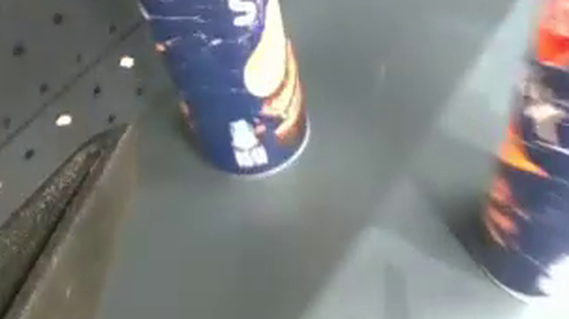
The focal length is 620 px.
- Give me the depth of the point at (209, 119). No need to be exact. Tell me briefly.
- Looking through the camera, the point at (209, 119) is about 31 centimetres away.
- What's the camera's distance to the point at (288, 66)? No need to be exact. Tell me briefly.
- From where the picture was taken, the point at (288, 66) is about 31 centimetres away.
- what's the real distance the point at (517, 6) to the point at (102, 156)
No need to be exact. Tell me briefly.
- The estimated distance from the point at (102, 156) to the point at (517, 6) is 39 centimetres.
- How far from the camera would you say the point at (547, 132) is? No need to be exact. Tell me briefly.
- From where the picture was taken, the point at (547, 132) is about 20 centimetres away.
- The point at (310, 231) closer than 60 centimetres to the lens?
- Yep
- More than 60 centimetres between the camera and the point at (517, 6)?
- Nope
